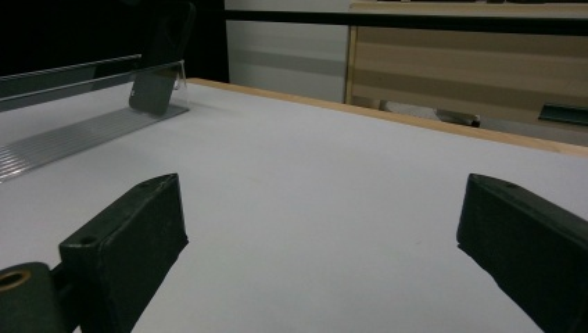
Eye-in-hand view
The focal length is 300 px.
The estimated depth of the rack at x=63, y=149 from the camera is 12.9in.
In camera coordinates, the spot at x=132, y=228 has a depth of 2.7in.
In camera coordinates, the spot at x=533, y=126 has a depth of 53.6in.
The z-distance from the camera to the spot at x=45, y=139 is 12.2in.
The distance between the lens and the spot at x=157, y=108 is 16.2in.
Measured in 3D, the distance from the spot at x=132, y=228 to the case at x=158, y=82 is 15.1in.
